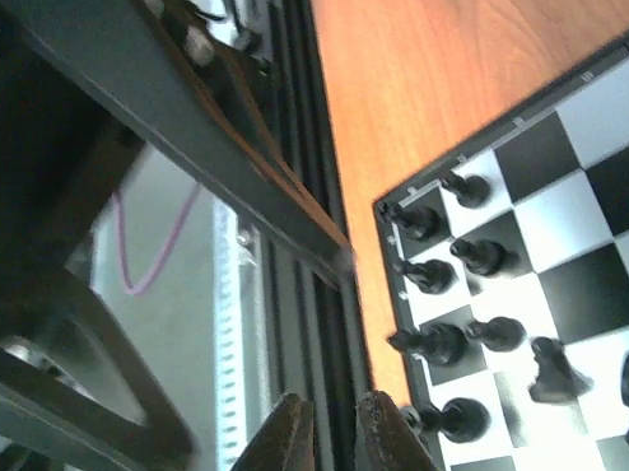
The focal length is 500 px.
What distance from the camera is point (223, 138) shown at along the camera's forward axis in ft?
0.284

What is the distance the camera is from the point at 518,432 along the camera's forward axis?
0.188 metres

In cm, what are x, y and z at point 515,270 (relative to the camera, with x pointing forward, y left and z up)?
(20.4, -8.3, -1.5)

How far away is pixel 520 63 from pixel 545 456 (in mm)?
180

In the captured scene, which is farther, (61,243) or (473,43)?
(473,43)

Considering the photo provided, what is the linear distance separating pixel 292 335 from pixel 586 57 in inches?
9.24

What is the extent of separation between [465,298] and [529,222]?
4.3 cm

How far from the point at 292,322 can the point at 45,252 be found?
22.1 centimetres

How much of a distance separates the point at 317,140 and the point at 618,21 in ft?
0.674

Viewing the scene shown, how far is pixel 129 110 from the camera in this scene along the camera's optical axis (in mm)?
85

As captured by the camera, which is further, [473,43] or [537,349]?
[473,43]

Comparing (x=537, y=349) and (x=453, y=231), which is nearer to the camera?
(x=537, y=349)

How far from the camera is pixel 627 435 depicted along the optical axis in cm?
15.5

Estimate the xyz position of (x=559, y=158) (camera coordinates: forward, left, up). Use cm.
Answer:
(20.0, -10.0, 3.1)

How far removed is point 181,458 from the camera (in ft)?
0.344

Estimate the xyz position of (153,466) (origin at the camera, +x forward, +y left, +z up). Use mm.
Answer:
(98, 32, -46)

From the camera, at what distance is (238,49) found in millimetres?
477

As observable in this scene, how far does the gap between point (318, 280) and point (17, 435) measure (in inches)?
9.94

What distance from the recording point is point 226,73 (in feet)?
0.414

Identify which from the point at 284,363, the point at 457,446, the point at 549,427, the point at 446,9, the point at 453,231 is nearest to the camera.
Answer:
the point at 549,427

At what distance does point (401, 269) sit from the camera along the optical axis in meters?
0.214

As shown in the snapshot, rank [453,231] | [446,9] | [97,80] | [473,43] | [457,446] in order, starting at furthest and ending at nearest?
[446,9] > [473,43] > [453,231] > [457,446] > [97,80]

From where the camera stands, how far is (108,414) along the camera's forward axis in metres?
0.103
